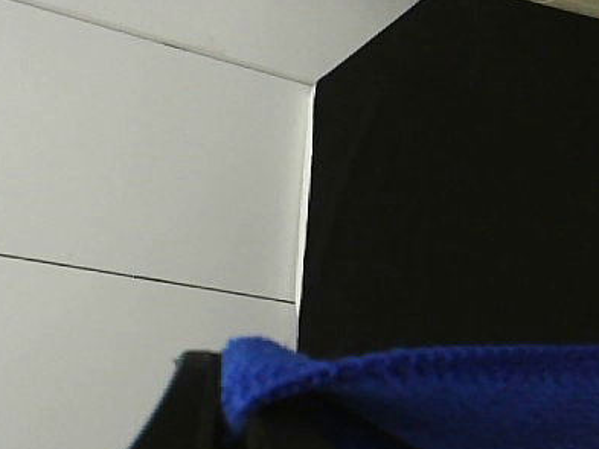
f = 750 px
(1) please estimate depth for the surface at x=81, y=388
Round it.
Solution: 107 cm
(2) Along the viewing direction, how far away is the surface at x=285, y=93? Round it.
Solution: 136 cm
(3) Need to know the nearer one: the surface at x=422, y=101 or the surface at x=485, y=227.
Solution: the surface at x=485, y=227
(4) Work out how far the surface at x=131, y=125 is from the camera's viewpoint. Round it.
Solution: 120 cm
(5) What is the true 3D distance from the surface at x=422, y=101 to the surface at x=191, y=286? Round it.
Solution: 46 cm
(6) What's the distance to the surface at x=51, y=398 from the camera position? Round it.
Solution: 104 cm
